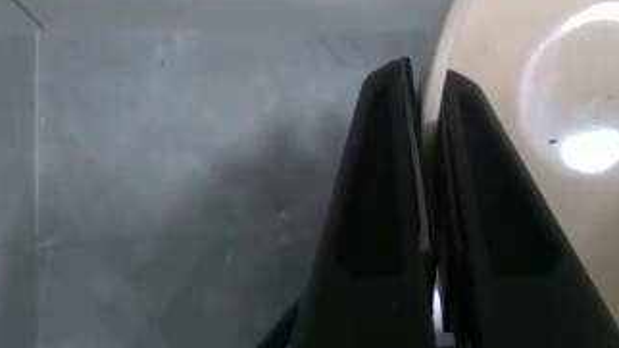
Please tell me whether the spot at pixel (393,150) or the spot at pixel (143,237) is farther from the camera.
The spot at pixel (143,237).
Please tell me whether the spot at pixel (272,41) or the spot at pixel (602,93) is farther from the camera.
The spot at pixel (272,41).
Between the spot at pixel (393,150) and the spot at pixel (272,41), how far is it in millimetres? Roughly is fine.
689mm.
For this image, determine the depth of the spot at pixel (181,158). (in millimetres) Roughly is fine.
756mm.
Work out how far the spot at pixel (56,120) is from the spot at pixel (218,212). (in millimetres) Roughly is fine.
207mm.
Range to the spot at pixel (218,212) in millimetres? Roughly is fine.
769mm.
